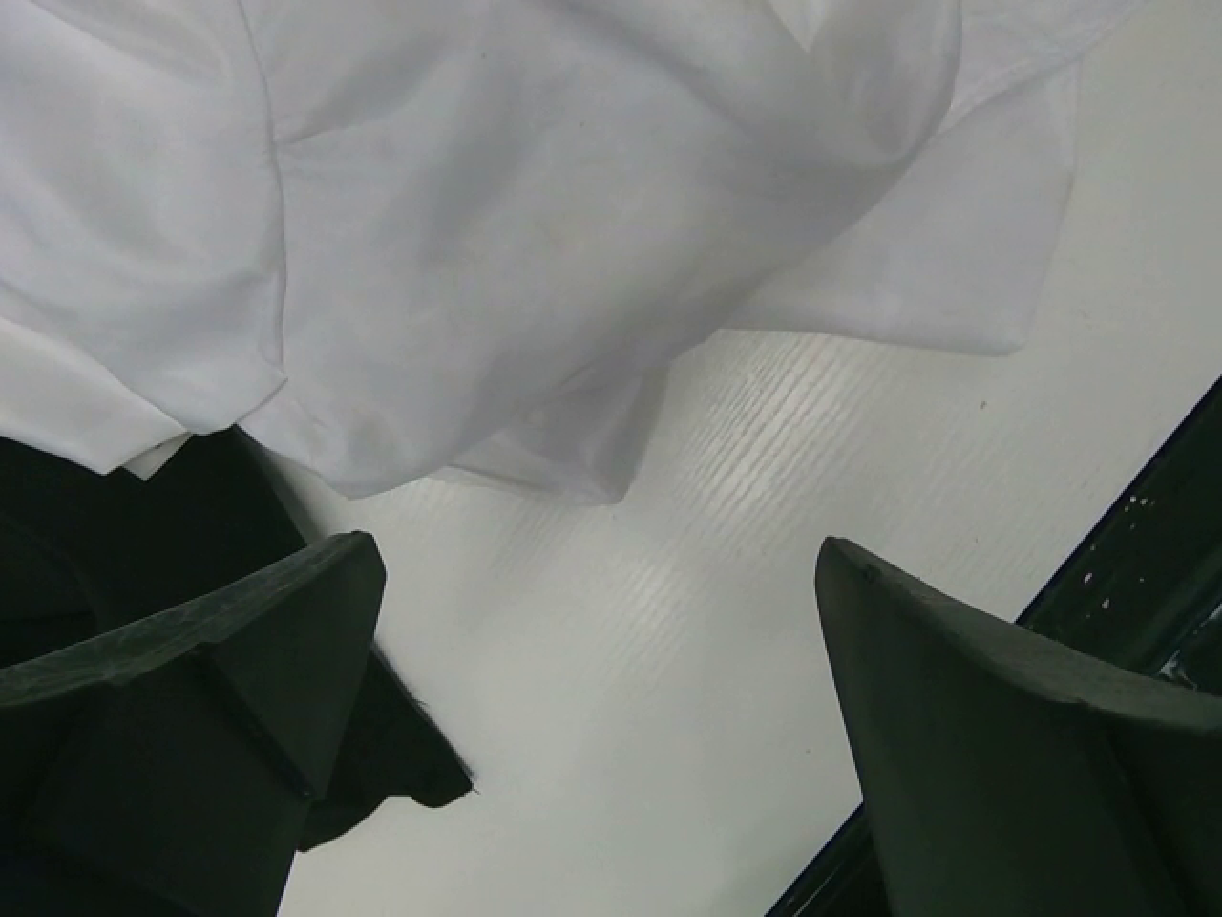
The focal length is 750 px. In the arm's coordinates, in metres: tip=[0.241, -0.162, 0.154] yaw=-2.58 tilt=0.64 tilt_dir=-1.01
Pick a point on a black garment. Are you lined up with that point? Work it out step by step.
Black garment: pixel (115, 516)
Where the gripper would land, going straight down: (611, 435)
Offset right in the picture ≈ -0.158 m
Offset up in the picture ≈ -0.022 m
Picture right, in the arm's axes = (cos(yaw), sin(yaw)) = (cos(-2.58), sin(-2.58)) = (-0.846, -0.533)
Picture up, in the arm's axes = (-sin(yaw), cos(yaw)) = (0.533, -0.846)
Move = offset right × picture right + offset up × picture up = -0.158 × (-0.846, -0.533) + (-0.022) × (0.533, -0.846) = (0.122, 0.103) m
Target = tip + move = (0.241, -0.162) + (0.122, 0.103) = (0.363, -0.059) m
Length of the move = √(0.122² + 0.103²) = 0.160 m
Lined up (within 0.02 m)? 0.160 ≥ 0.02, so no
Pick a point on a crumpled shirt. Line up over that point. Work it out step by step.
Crumpled shirt: pixel (478, 211)
Where the gripper would land, going straight down: (611, 435)
Offset right in the picture ≈ -0.035 m
Offset up in the picture ≈ 0.069 m
Picture right, in the arm's axes = (cos(yaw), sin(yaw)) = (cos(-2.58), sin(-2.58)) = (-0.846, -0.533)
Picture up, in the arm's axes = (-sin(yaw), cos(yaw)) = (0.533, -0.846)
Move = offset right × picture right + offset up × picture up = -0.035 × (-0.846, -0.533) + 0.069 × (0.533, -0.846) = (0.066, -0.040) m
Target = tip + move = (0.241, -0.162) + (0.066, -0.040) = (0.307, -0.202) m
Length of the move = √(0.066² + (-0.040)²) = 0.077 m
Lined up to begin with (within 0.02 m)? 0.077 ≥ 0.02, so no
